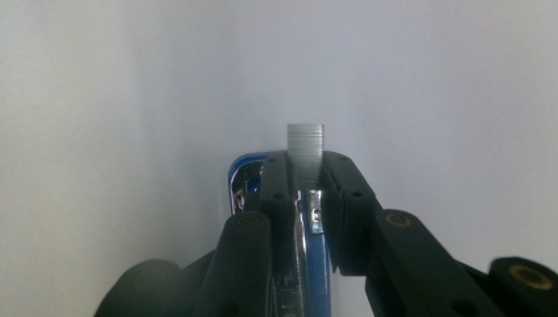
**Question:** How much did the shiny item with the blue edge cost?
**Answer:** Can't tell from the photo

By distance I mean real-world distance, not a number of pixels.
**Question:** For the log: distance between the point at [40, 156] and the point at [391, 155]? No need to be exact.
**Answer:** around 221 mm

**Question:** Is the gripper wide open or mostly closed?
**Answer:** Mostly closed

**Question:** Determine the distance from the spot located at [244, 178] to the point at [410, 156]. No need to be exact.
**Answer:** around 105 mm

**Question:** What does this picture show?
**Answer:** Black gripper fingers are close together around a ridged silvery-grey piece, with a shiny blue-edged item beneath them against a plain pale background.

